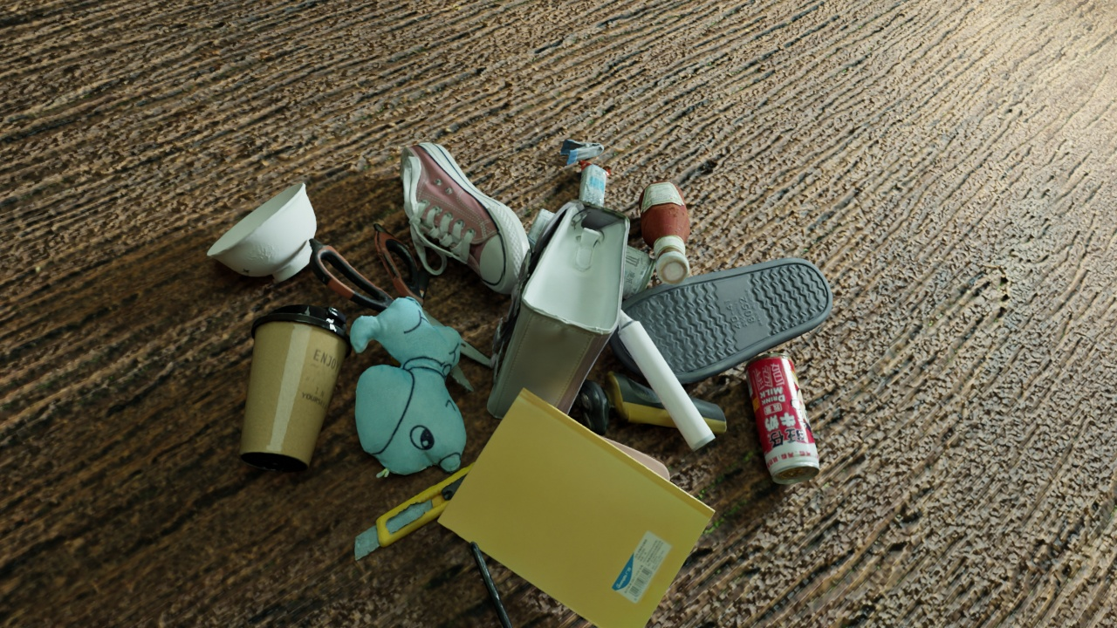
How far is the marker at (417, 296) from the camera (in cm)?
84.2
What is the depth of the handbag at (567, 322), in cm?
77.0
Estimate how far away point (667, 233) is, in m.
0.885
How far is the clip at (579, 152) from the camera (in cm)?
103.8
